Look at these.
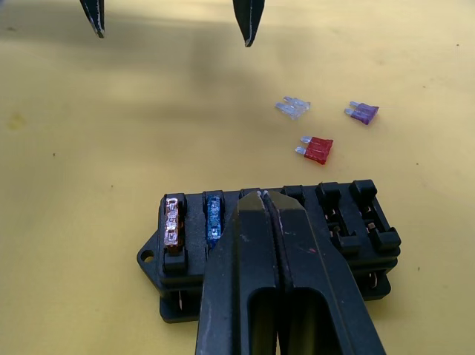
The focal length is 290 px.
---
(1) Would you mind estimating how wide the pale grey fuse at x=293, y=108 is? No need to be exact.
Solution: Approximately 2 cm
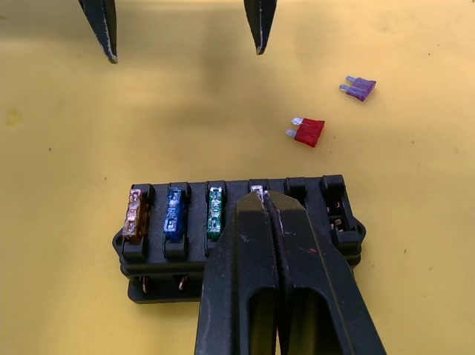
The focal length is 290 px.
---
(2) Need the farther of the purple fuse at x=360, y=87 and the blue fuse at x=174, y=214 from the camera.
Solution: The purple fuse
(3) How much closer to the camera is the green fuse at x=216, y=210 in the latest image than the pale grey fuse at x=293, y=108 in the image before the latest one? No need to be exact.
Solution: 7 cm
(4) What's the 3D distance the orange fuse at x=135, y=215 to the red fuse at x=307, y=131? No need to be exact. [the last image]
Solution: Approximately 10 cm
